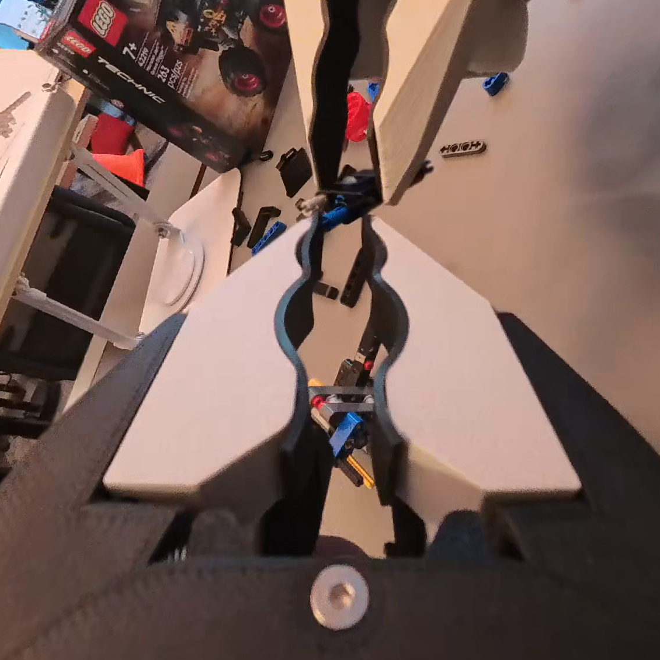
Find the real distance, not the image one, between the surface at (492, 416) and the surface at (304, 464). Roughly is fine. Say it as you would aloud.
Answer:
Nineteen centimetres
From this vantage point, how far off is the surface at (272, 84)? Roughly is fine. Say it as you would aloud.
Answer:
Forty-six centimetres
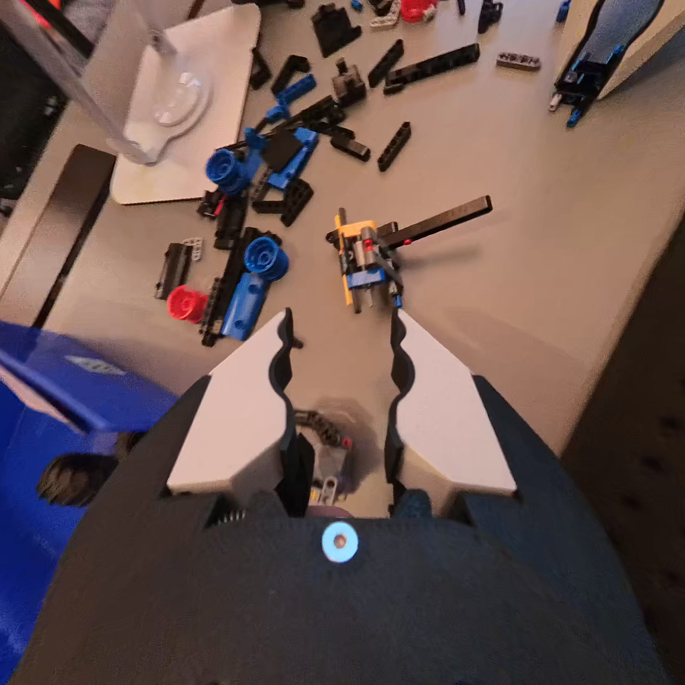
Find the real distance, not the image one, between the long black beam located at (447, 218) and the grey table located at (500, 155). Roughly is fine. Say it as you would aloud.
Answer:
Eight centimetres
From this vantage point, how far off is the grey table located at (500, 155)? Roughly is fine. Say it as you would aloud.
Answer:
Twenty centimetres
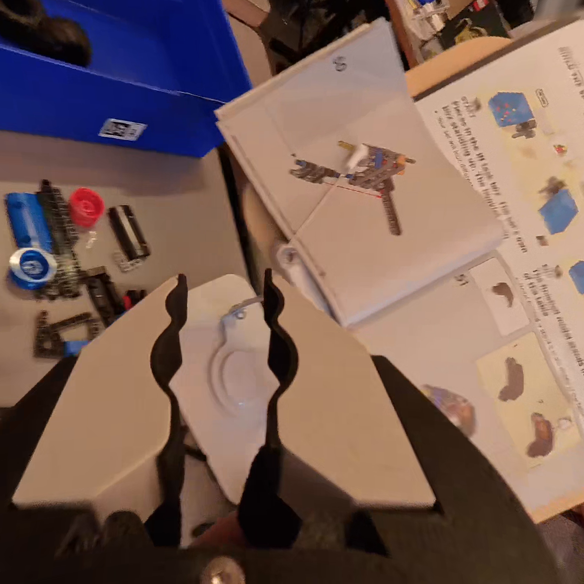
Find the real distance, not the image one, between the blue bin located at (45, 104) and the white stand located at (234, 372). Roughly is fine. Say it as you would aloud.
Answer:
Thirty-one centimetres
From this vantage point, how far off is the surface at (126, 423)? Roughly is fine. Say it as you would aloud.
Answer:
Seven centimetres
